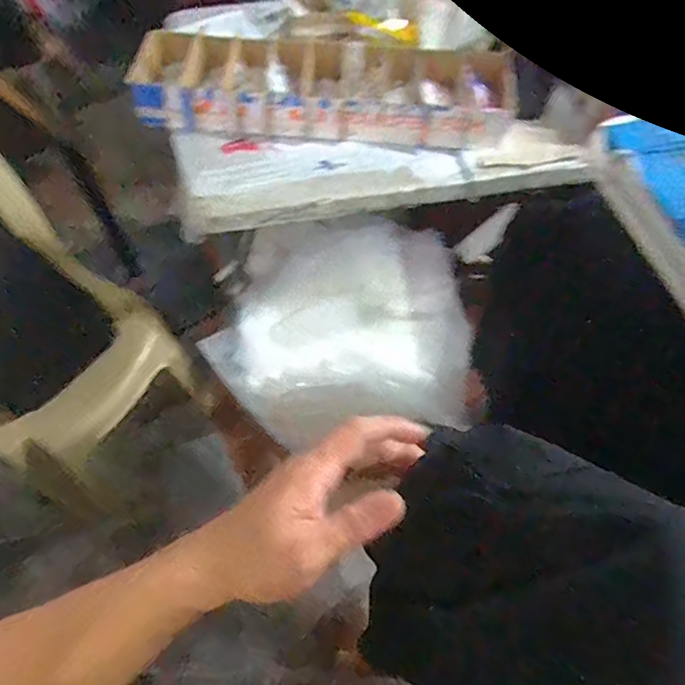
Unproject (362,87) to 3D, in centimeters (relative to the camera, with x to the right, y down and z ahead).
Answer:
(3.5, -44.6, 94.4)

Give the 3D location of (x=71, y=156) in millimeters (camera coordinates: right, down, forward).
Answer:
(-940, -645, 1876)

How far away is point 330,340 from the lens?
4.165 ft

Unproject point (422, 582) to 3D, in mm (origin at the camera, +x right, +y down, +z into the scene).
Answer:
(46, 138, 310)

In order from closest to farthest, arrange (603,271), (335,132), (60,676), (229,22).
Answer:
(60,676)
(603,271)
(335,132)
(229,22)

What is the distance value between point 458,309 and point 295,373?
419 millimetres

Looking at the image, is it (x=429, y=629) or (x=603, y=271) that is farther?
(x=603, y=271)

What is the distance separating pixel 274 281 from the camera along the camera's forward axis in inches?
51.06

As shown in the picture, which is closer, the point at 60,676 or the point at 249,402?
the point at 60,676

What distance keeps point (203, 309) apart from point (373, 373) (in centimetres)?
59.4

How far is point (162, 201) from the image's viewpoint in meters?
1.769

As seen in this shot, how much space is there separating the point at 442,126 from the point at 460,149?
0.166 feet

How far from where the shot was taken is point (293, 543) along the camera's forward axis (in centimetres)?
28.2

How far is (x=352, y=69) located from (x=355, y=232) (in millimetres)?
425

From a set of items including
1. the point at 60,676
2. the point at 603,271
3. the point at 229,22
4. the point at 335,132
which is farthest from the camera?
the point at 229,22

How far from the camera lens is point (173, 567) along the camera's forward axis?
30.3cm

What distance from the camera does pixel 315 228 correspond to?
4.258 feet

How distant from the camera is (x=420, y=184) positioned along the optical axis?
33.58 inches

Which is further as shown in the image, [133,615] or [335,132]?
[335,132]

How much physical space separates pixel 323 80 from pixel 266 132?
6.60 inches

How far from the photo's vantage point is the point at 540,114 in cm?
99.4

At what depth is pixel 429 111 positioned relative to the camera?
866mm

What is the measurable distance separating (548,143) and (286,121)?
0.444 m
